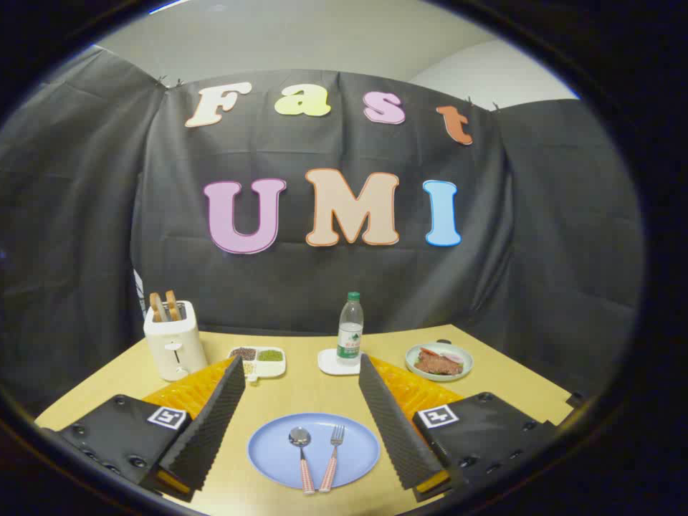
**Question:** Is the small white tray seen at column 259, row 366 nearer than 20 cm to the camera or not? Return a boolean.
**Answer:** false

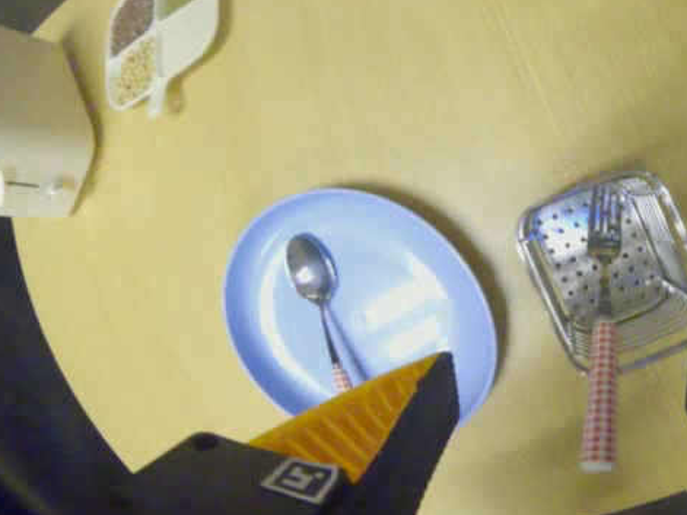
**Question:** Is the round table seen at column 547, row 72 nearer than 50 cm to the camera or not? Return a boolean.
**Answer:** true

